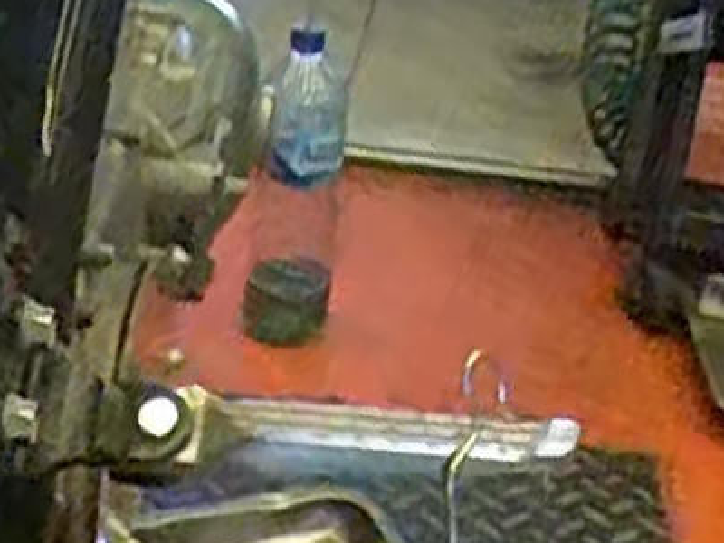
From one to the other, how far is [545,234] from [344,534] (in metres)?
1.516

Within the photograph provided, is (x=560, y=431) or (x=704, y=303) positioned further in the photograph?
(x=704, y=303)

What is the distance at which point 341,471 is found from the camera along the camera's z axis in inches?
16.38

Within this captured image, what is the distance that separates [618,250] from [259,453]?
163.5 centimetres

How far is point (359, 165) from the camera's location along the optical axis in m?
1.752

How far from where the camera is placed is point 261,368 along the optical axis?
132.7cm

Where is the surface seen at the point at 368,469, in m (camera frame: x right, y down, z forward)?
(0.002, 0.058, 0.413)

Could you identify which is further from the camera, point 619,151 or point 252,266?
point 619,151

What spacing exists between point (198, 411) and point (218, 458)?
1.7 centimetres

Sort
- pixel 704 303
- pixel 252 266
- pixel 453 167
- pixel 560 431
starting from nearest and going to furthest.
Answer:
pixel 560 431 → pixel 252 266 → pixel 704 303 → pixel 453 167

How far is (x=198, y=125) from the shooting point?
0.762 m

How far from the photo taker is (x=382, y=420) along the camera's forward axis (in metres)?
0.410

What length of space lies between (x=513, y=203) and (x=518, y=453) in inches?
58.46

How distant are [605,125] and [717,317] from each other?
16.64 inches

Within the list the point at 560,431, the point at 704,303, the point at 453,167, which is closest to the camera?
the point at 560,431

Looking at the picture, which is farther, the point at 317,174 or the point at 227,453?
the point at 317,174

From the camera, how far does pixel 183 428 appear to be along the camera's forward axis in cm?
42.5

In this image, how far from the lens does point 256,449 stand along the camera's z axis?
42.1 centimetres

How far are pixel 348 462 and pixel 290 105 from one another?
1030 millimetres

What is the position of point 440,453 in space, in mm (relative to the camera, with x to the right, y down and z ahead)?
(22, 52, 405)

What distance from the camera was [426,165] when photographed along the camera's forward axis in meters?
1.811

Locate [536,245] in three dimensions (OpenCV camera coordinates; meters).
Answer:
(0.241, -0.036, 1.974)

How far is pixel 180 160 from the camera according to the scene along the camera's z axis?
2.407 feet
